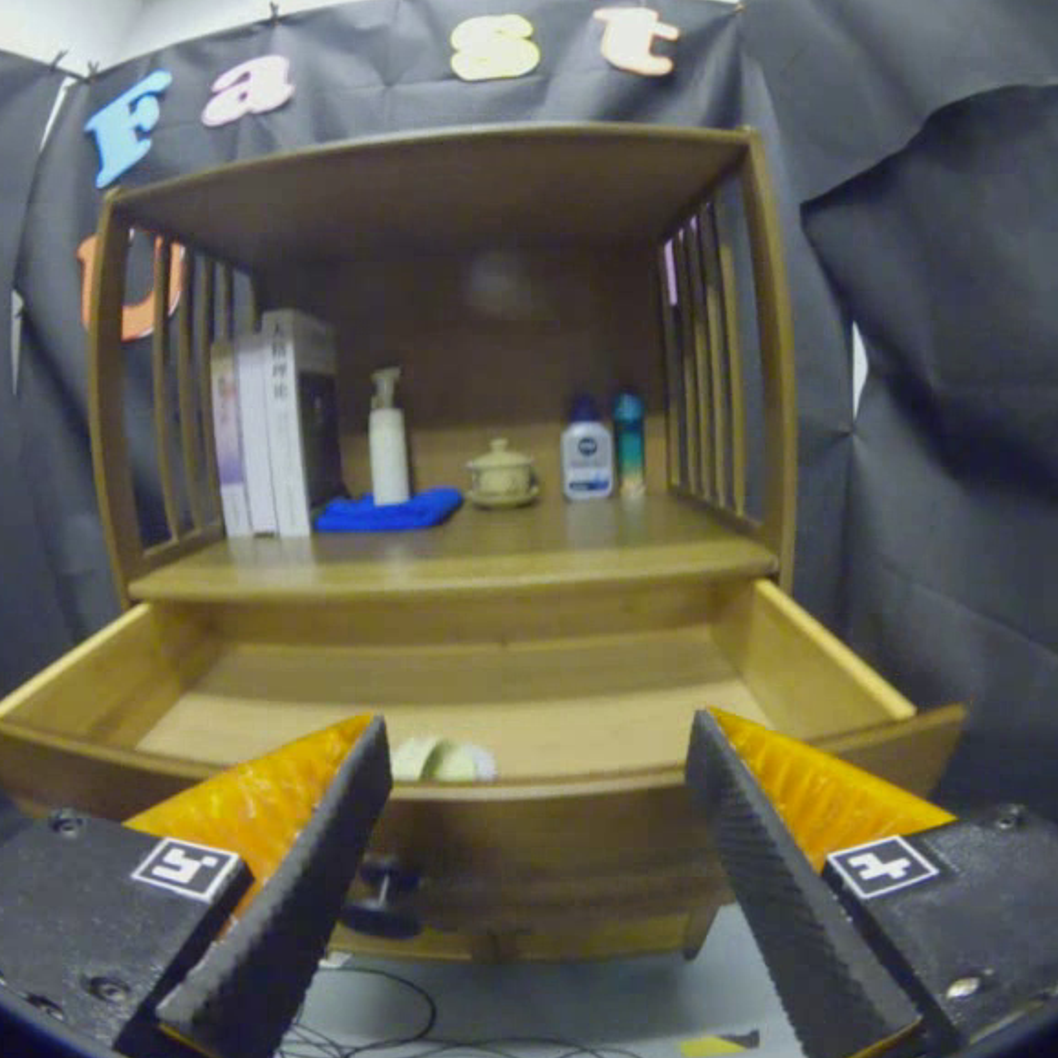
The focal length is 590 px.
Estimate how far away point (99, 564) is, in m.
1.00
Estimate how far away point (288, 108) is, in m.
0.91
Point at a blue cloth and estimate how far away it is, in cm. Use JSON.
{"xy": [356, 515], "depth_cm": 61.6}
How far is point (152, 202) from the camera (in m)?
0.38
